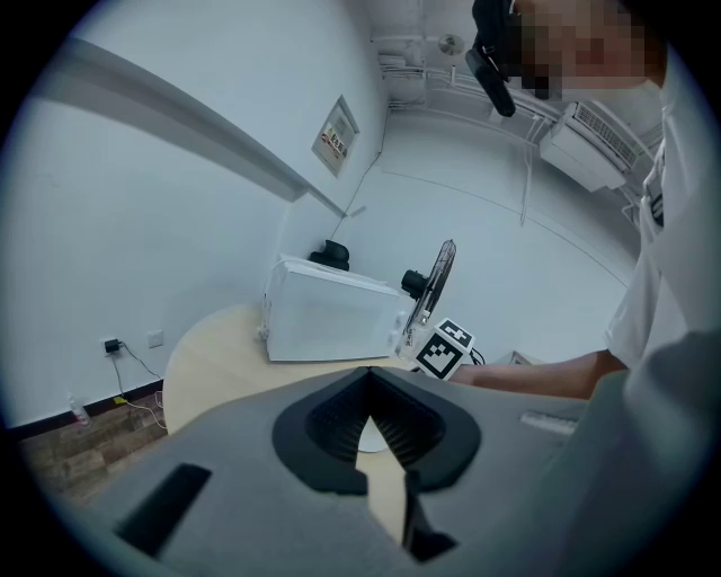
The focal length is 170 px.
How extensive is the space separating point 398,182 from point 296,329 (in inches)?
74.11

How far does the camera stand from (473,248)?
152.1 centimetres

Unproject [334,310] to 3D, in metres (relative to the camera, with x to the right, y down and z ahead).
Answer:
(-0.081, 0.067, 0.448)

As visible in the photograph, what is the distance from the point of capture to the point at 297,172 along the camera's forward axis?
95.4cm

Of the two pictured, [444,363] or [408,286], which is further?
[408,286]

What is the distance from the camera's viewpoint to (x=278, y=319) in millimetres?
376

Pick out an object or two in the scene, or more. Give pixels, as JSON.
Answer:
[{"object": "fan", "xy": [433, 282]}]

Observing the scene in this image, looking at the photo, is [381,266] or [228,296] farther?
[381,266]

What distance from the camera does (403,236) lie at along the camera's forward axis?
1699 mm

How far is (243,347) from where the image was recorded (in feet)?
1.341

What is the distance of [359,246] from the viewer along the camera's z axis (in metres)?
1.820

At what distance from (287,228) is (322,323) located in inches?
42.50

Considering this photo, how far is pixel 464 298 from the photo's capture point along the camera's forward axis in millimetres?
1562

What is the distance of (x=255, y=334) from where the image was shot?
0.490 meters

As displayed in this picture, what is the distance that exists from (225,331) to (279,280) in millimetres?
272

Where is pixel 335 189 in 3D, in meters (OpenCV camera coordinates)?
(-0.263, -0.861, 1.404)

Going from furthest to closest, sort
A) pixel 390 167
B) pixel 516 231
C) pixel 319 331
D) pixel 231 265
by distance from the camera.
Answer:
pixel 390 167 → pixel 516 231 → pixel 231 265 → pixel 319 331

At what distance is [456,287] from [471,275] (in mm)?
196
